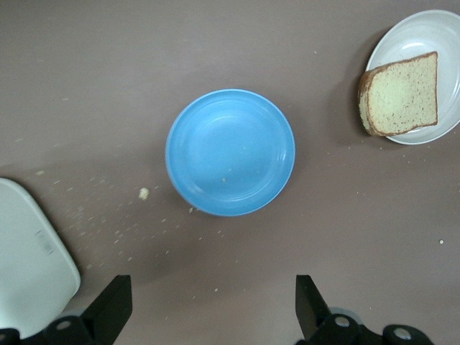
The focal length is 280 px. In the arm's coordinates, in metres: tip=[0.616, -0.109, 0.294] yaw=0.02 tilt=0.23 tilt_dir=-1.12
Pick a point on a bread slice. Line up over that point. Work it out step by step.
Bread slice: pixel (397, 93)
Going straight down, the gripper lands at: (207, 161)
Error right in the image ≈ 0.290 m
Error up in the image ≈ 0.098 m
Image right, in the arm's axes = (cos(yaw), sin(yaw)) = (cos(0.02), sin(0.02)) = (1.000, 0.020)
Image up, in the arm's axes = (-sin(yaw), cos(yaw)) = (-0.020, 1.000)
Move = error right × image right + error up × image up = 0.290 × (1.000, 0.020) + 0.098 × (-0.020, 1.000) = (0.288, 0.104) m
Target = tip + move = (0.616, -0.109) + (0.288, 0.104) = (0.904, -0.005) m
Length of the move = √(0.288² + 0.104²) = 0.306 m
Lined up before the move (within 0.02 m)? 0.306 ≥ 0.02, so no
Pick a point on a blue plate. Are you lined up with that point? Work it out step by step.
Blue plate: pixel (231, 146)
Going straight down, the gripper lands at: (207, 161)
Error right in the image ≈ 0.038 m
Error up in the image ≈ 0.021 m
Image right, in the arm's axes = (cos(yaw), sin(yaw)) = (cos(0.02), sin(0.02)) = (1.000, 0.020)
Image up, in the arm's axes = (-sin(yaw), cos(yaw)) = (-0.020, 1.000)
Move = error right × image right + error up × image up = 0.038 × (1.000, 0.020) + 0.021 × (-0.020, 1.000) = (0.038, 0.022) m
Target = tip + move = (0.616, -0.109) + (0.038, 0.022) = (0.654, -0.087) m
Length of the move = √(0.038² + 0.022²) = 0.044 m
Lined up (within 0.02 m)? 0.044 ≥ 0.02, so no
